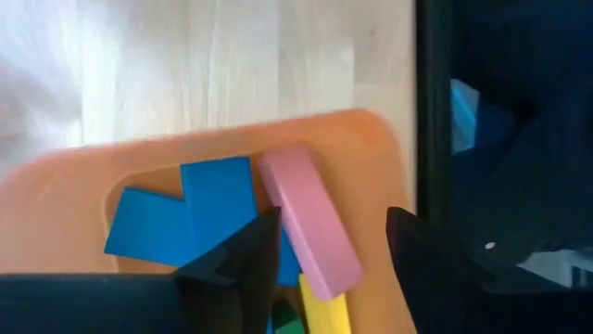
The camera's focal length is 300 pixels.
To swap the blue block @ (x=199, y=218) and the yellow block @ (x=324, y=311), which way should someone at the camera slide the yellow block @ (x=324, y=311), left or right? Left.
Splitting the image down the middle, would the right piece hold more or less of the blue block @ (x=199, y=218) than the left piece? Less.
